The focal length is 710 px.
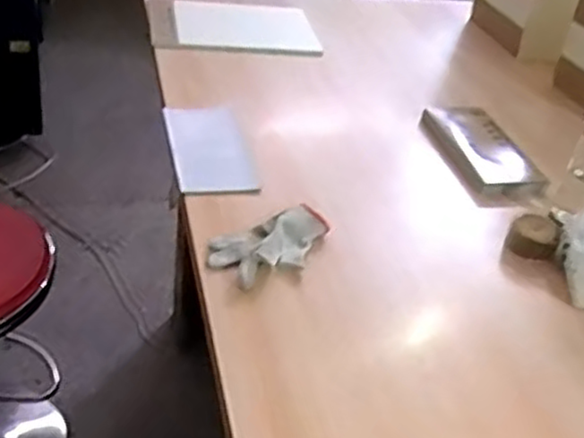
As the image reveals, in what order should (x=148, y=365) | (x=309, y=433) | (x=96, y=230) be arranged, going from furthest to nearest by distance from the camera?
1. (x=96, y=230)
2. (x=148, y=365)
3. (x=309, y=433)

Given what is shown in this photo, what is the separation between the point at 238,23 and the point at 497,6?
2.046 ft

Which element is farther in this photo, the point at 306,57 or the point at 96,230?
the point at 96,230

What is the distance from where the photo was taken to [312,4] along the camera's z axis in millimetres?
1756

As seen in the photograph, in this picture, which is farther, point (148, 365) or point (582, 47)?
point (148, 365)

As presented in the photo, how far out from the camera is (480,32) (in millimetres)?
1762

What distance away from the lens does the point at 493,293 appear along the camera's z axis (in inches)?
37.75

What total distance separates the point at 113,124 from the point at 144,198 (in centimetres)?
38.2

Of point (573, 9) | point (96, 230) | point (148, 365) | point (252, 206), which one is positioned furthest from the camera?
point (96, 230)

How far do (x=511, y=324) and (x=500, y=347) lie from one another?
0.158 ft

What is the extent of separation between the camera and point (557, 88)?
4.948 feet

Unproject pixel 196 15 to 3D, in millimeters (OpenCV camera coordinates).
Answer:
(-214, -457, 1587)

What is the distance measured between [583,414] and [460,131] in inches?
24.01

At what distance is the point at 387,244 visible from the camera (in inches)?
39.74

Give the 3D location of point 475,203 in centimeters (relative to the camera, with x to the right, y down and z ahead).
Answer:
(28.8, -2.4, 112.3)

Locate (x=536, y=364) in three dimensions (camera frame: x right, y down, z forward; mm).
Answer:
(295, 175, 866)

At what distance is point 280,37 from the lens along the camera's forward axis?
61.81 inches

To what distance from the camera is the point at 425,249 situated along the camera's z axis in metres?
1.017

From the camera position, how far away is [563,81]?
59.60 inches

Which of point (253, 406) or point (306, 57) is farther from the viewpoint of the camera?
point (306, 57)

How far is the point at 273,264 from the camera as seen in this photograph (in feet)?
3.043

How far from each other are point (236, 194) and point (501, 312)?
410mm

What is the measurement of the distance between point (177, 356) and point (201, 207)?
804 millimetres
